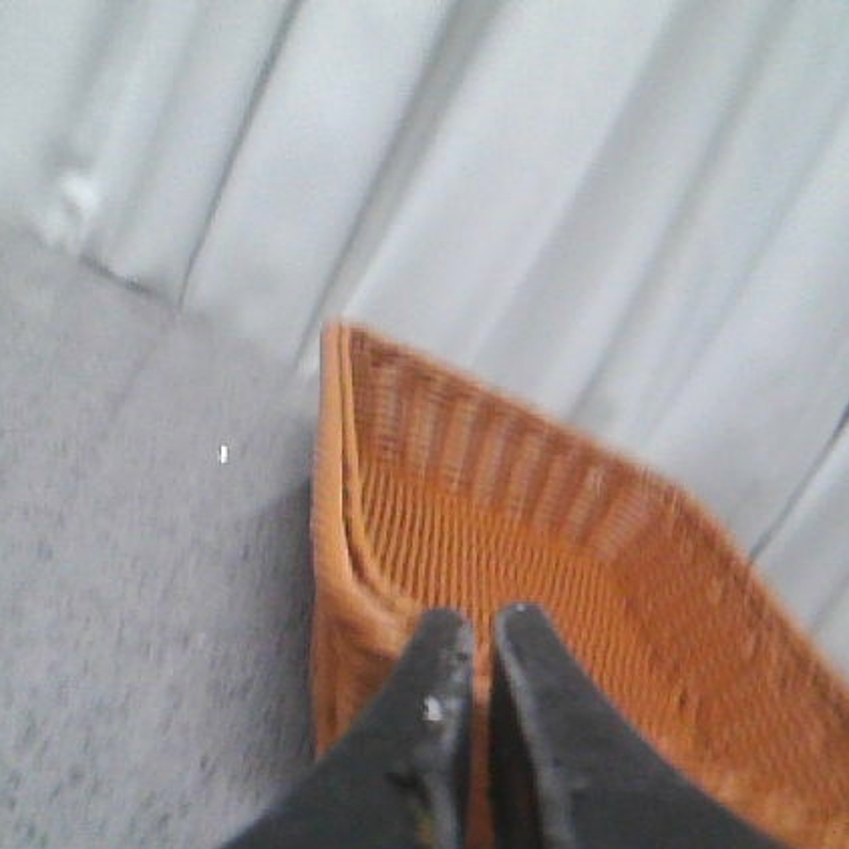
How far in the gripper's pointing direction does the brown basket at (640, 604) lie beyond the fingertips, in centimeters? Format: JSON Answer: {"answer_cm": 36.1}
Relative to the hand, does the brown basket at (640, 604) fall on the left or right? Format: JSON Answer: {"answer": "right"}
